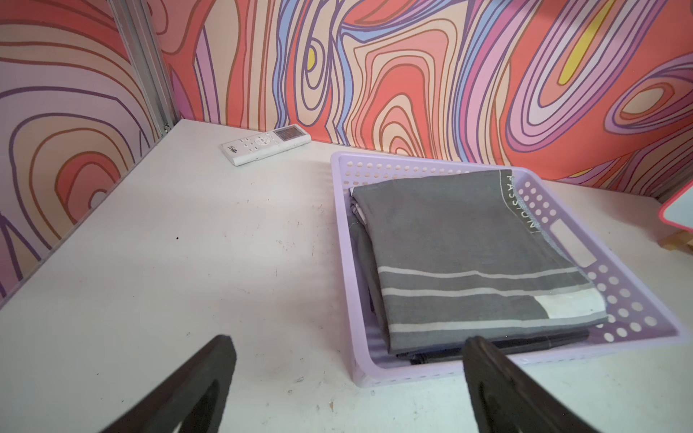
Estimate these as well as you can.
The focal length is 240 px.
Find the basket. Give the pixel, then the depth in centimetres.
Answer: column 347, row 243, 24 cm
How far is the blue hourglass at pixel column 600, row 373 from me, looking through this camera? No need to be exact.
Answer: I can't find the blue hourglass in this picture.
